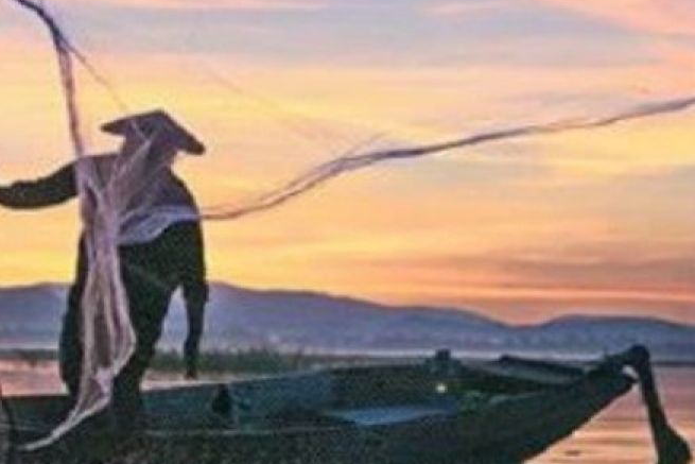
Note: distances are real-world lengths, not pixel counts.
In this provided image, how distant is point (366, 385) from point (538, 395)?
7.16ft

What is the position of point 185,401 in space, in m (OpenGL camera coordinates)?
(-1.58, -1.66, -25.37)

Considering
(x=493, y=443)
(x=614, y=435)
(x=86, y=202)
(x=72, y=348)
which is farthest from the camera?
(x=614, y=435)

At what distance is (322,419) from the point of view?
25.5 meters

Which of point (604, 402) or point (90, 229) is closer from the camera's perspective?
point (90, 229)

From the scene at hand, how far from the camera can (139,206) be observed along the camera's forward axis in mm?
18701

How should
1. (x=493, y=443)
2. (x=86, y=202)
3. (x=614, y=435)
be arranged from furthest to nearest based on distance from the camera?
1. (x=614, y=435)
2. (x=493, y=443)
3. (x=86, y=202)

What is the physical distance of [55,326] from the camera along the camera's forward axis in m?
21.9

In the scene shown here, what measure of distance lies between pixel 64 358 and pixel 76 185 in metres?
2.62

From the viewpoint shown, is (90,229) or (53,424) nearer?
(90,229)

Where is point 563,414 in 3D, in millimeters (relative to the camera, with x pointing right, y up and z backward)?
(2182, -1840, -26315)

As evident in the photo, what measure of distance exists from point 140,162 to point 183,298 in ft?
10.0

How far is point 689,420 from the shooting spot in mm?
48805

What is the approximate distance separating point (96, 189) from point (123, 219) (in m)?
0.89

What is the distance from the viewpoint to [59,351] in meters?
20.9

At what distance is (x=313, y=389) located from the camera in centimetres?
2667

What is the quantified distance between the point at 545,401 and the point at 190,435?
208 inches

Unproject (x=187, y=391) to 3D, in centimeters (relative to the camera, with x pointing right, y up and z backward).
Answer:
(-156, -155, -2529)

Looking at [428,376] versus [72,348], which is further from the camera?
[428,376]

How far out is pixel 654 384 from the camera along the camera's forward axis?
2737 cm

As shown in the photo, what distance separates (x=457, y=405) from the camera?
89.4 ft

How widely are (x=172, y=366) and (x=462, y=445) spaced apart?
109 ft

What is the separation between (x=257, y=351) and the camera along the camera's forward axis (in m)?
54.7
